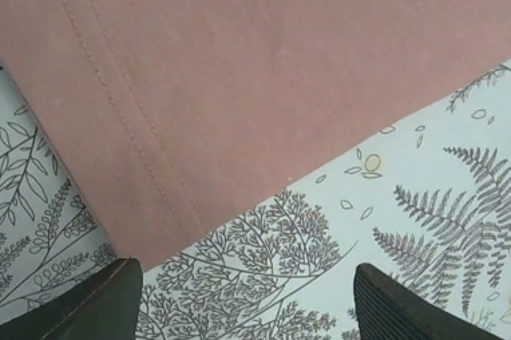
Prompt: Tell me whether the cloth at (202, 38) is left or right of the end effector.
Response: left

